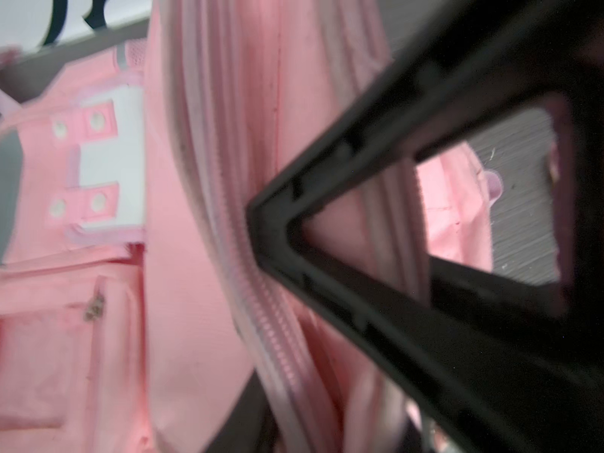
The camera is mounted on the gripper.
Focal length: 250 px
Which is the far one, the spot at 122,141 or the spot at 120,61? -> the spot at 120,61
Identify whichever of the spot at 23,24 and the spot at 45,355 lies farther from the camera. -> the spot at 23,24
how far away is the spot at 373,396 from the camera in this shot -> 6.8 centimeters
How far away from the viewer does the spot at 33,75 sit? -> 32.6 centimeters
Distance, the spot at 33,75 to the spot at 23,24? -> 5.9 centimeters
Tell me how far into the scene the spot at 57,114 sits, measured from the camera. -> 21.6 centimeters
